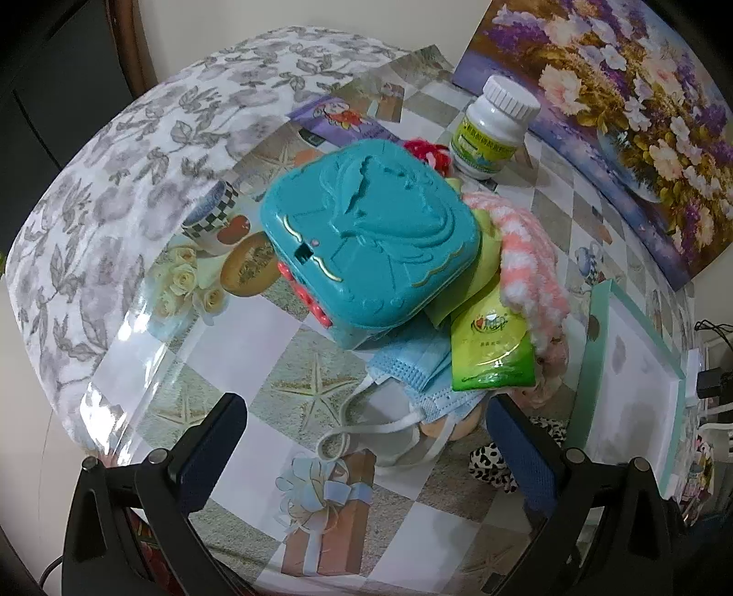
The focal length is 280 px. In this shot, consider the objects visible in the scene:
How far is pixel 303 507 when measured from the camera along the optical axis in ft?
0.469

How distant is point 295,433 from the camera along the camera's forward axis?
0.521 ft

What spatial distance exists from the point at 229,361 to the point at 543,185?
0.373m

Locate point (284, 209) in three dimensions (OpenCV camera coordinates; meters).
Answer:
(-0.031, -0.041, 0.101)

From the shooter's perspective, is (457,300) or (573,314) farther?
(573,314)

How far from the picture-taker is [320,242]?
0.099m

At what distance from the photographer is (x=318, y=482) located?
151mm

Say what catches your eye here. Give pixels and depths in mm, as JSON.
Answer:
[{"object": "white pill bottle", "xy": [493, 129], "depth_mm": 182}, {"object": "pink-and-white fluffy cloth", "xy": [527, 257], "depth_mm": 111}, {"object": "hard teal case", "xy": [367, 229], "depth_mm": 102}, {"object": "green tissue pack", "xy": [493, 344], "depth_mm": 137}]

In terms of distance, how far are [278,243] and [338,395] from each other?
0.341 ft

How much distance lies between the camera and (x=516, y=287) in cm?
10.5

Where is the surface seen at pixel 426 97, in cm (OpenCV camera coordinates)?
(8.0, -28.3, 28.0)

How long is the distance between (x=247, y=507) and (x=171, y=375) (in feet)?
0.328

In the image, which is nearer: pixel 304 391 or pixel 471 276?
pixel 471 276

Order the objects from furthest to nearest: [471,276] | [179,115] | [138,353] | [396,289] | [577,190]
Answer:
[577,190], [179,115], [138,353], [471,276], [396,289]

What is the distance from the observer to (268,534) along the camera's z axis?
0.131 meters

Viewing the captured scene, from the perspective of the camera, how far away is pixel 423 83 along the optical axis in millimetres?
293

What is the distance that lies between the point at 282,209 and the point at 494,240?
0.312 feet

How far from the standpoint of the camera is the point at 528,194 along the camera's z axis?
256mm
